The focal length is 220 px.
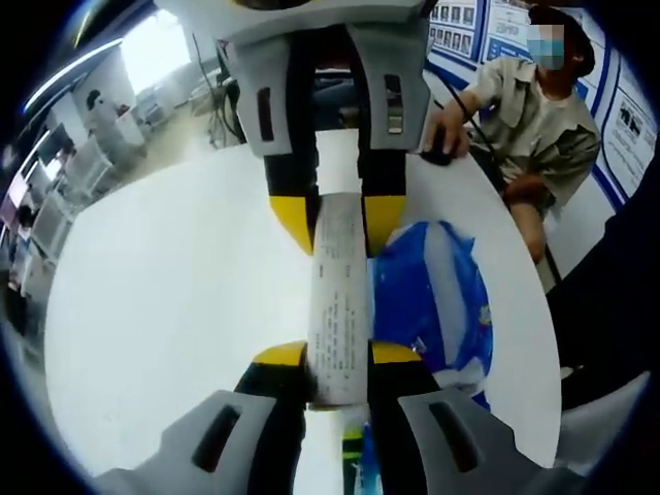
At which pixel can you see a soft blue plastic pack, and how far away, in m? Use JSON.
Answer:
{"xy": [433, 300], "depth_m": 0.133}

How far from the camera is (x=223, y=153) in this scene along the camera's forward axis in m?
0.33

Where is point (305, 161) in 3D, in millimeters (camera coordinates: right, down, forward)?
(-16, -42, 103)

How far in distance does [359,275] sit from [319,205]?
1.89 inches

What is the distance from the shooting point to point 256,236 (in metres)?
0.23

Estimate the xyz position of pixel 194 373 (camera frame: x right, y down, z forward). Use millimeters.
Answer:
(-139, 124, 149)

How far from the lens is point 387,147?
88mm

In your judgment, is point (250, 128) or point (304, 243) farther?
point (304, 243)

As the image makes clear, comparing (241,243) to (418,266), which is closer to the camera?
(418,266)

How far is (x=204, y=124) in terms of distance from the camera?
2.07 m

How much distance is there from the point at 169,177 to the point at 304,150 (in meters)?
0.38

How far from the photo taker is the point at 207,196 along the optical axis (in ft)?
0.89

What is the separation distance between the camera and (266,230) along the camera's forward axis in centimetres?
23.3

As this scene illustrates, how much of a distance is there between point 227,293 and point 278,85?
189 millimetres

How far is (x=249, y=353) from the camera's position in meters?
0.16

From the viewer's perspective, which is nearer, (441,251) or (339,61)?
(339,61)

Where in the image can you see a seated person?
(535, 124)

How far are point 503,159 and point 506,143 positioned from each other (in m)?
0.07

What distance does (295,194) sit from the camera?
4.24 inches

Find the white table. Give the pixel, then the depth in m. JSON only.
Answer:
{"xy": [174, 308], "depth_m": 0.183}

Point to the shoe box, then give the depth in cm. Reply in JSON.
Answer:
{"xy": [340, 300], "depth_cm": 10.5}
